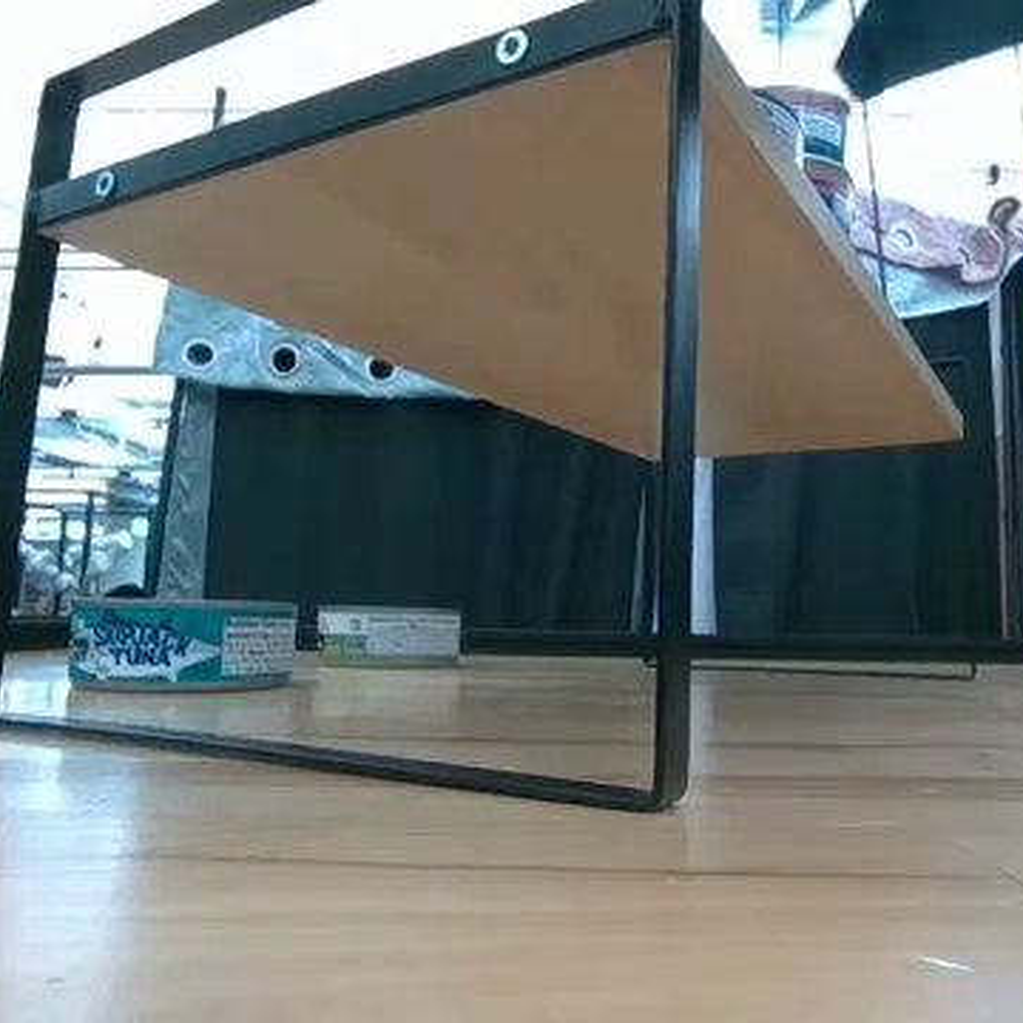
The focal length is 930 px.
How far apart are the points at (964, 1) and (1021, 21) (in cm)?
2.2
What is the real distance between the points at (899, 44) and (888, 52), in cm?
0.4
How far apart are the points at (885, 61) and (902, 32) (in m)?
0.008
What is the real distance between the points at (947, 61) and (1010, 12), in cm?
2.4
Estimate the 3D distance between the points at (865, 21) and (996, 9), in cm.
3.8
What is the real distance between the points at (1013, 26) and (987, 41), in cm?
0.7
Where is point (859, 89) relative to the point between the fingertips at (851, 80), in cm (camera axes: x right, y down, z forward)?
0.1, 0.5, -0.6
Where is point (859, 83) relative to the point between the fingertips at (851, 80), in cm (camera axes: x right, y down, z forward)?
0.1, 0.4, -0.7
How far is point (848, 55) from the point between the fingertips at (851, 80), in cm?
0.8
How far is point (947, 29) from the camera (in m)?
0.242
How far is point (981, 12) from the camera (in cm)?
23.4
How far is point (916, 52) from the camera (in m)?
0.251
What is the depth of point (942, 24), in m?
0.243
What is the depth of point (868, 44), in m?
0.261
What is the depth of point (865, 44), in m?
0.262
